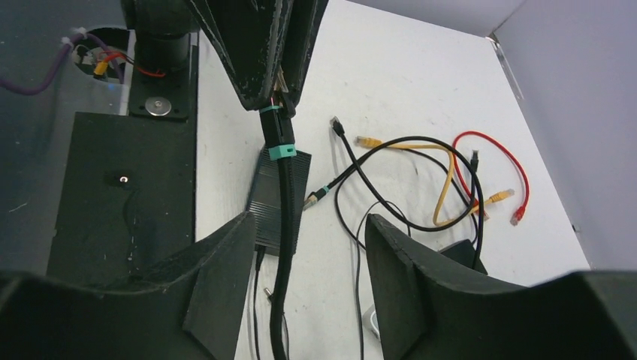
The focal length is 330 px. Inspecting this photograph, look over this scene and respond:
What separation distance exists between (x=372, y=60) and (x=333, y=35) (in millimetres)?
88

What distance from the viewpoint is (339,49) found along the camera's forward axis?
1.974ft

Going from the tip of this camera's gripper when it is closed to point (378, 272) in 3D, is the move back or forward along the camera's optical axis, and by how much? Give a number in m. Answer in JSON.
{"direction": "back", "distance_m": 0.032}

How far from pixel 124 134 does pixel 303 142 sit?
232 millimetres

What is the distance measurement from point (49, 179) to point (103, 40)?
8.31 inches

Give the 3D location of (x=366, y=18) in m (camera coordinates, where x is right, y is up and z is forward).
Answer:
(0.104, 0.336, 0.675)

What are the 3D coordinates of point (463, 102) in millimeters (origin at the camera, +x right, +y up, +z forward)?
(306, 161, 676)

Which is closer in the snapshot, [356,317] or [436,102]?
[356,317]

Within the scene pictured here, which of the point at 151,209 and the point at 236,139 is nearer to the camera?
the point at 151,209

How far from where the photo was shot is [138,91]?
414mm

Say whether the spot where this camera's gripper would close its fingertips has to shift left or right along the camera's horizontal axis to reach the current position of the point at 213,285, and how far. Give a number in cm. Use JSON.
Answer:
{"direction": "left", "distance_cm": 2.4}

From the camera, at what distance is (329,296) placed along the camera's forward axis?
0.40 metres

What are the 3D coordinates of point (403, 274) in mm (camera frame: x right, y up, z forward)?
(23, -25, 87)

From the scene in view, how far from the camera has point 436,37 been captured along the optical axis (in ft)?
2.44

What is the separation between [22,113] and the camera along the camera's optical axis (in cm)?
35.6

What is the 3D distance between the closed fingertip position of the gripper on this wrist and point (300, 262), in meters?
0.27

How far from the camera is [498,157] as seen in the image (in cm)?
64.1

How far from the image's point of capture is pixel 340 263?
425 millimetres

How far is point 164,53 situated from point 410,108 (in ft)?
1.37

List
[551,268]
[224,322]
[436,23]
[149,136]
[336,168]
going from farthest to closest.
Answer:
[436,23]
[551,268]
[336,168]
[149,136]
[224,322]

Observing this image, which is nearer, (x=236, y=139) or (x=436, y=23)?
(x=236, y=139)

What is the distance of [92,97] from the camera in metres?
0.39

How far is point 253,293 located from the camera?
1.218 feet

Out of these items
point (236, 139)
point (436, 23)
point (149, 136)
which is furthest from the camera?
point (436, 23)

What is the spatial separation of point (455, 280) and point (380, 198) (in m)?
0.41

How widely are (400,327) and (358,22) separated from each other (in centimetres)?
67.5

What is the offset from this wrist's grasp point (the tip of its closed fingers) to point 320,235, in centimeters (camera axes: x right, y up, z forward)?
(0.9, -5.5, 28.2)
